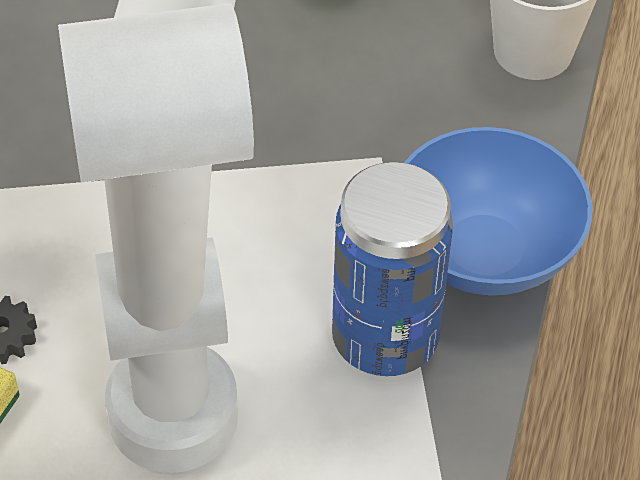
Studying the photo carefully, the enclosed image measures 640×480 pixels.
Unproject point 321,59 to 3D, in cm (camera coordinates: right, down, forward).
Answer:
(0.1, -13.4, 126.1)

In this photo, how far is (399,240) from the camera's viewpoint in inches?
38.64

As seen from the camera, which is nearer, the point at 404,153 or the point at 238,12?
the point at 404,153

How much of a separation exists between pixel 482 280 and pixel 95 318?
254 millimetres

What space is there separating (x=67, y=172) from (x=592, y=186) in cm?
126.9

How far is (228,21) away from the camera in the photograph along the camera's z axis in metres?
0.64

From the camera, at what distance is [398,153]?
120.6 centimetres

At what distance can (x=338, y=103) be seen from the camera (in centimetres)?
123.5

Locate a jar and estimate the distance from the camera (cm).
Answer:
(390, 268), 99.3 cm

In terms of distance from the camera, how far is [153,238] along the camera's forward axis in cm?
76.7

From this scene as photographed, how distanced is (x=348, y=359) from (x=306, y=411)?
4.4cm

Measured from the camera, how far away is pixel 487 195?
3.847ft

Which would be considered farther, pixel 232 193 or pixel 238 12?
pixel 238 12

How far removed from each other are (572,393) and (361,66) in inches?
38.23

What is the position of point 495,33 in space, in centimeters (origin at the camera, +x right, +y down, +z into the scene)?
(12.8, -15.0, 123.8)

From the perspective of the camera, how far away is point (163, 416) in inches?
40.22

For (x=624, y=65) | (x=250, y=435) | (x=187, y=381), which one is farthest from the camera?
(x=624, y=65)

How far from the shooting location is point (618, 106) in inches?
95.49
